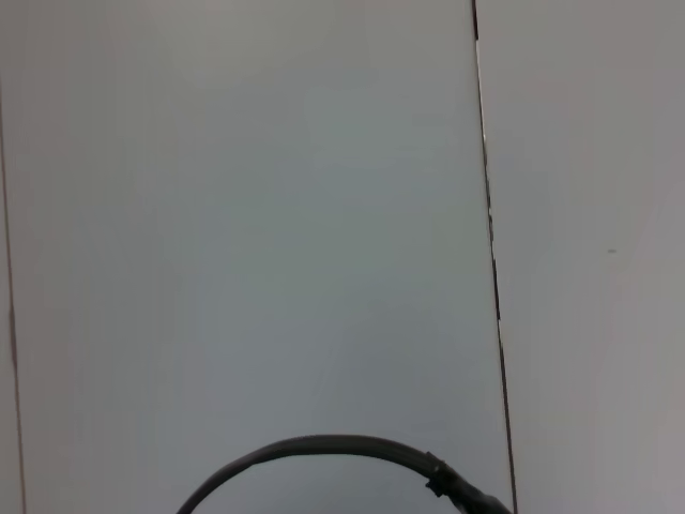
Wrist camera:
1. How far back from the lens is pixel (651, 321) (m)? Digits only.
0.420
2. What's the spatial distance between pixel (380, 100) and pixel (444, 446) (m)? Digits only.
0.250
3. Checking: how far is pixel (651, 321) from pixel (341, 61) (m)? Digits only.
0.278
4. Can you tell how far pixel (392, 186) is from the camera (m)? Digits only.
0.467
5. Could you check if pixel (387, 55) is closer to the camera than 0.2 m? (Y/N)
N
